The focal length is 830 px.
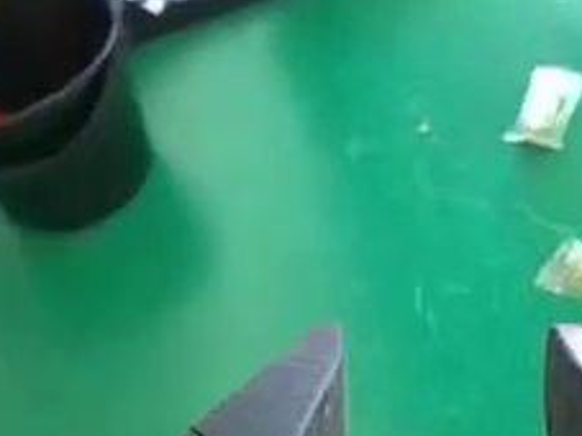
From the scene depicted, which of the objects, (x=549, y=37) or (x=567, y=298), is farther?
(x=549, y=37)

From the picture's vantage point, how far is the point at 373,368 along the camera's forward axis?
0.46 metres

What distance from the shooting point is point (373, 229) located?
0.53 m

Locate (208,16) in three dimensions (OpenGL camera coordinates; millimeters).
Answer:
(-65, 166, -704)

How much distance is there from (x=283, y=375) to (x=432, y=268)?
16.47 inches

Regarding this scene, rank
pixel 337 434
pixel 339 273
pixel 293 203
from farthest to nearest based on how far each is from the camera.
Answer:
pixel 293 203, pixel 339 273, pixel 337 434

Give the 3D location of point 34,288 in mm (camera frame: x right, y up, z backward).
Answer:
(-163, -46, -558)

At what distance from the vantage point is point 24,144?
502mm

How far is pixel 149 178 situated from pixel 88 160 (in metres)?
0.07

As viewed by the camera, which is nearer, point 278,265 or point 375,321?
point 375,321

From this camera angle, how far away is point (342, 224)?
53.5 centimetres

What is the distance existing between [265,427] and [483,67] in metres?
0.56

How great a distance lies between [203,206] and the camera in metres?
0.57

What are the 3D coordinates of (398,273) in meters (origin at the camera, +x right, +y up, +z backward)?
(0.066, -0.033, -0.502)

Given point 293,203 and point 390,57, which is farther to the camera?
point 390,57

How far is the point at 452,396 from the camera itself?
44.3 centimetres

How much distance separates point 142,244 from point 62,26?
0.16 meters

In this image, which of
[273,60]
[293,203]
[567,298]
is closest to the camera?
[567,298]

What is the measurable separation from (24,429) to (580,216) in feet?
1.15

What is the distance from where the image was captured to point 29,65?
60.9 cm

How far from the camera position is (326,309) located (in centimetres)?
49.7

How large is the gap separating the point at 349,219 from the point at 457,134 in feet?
0.32

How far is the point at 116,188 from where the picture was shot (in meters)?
0.57
